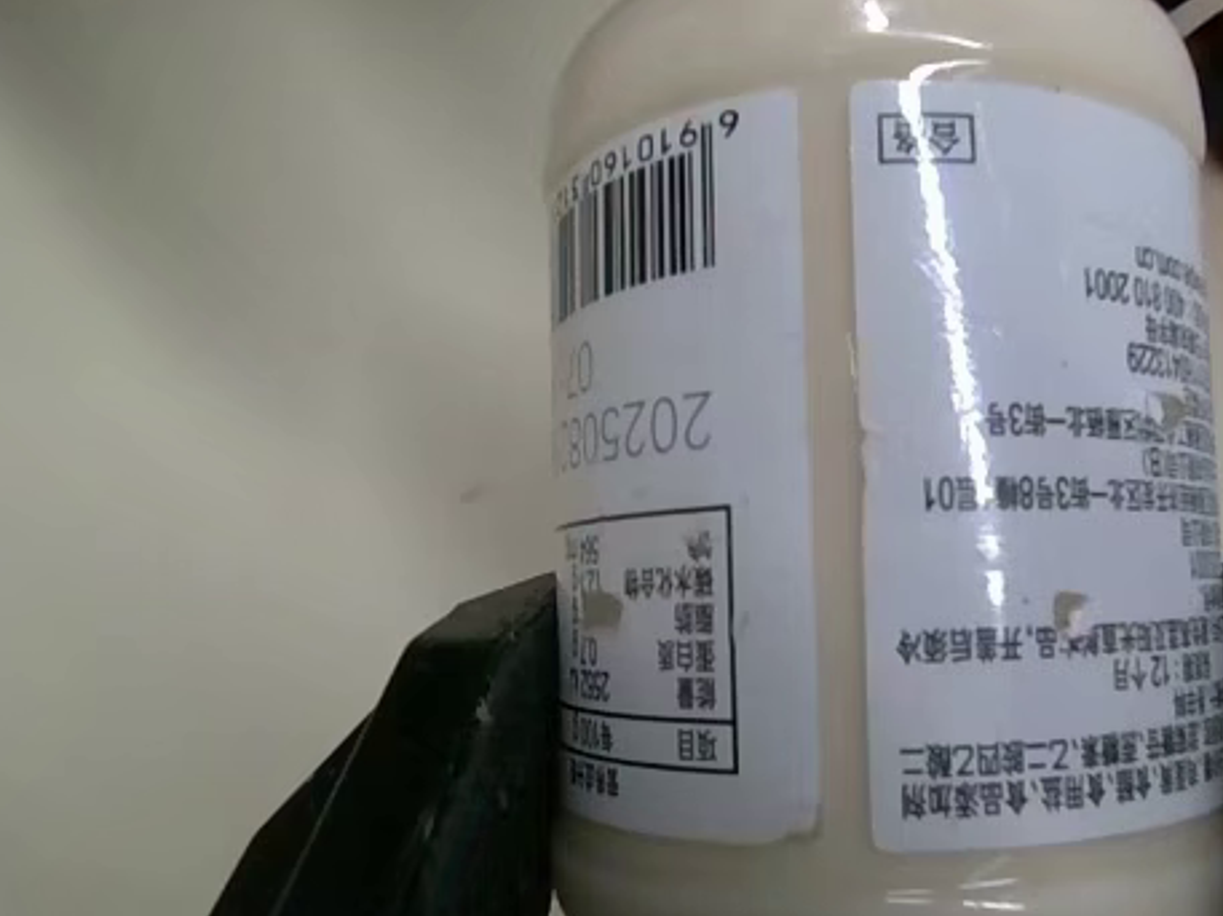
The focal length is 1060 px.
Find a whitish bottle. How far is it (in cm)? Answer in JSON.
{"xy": [879, 427], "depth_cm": 6.8}
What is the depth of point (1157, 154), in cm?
8.1
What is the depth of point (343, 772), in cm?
6.6
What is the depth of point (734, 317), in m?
0.072
